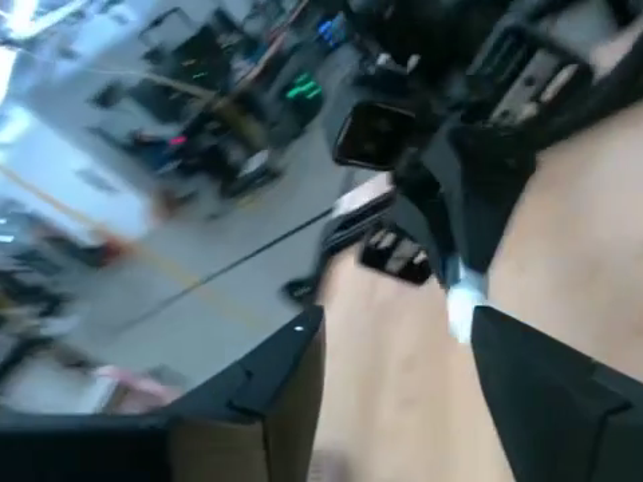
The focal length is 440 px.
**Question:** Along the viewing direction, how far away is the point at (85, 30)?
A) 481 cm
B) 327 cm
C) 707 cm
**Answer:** A

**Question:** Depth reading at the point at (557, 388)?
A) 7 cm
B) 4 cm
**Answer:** A

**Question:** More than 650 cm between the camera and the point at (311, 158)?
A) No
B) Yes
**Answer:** A

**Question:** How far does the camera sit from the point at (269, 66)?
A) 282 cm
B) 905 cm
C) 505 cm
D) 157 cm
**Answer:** C

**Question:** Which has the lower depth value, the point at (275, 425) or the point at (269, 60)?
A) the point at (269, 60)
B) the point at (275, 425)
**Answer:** B

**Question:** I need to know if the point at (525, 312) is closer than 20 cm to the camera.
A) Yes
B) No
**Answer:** B

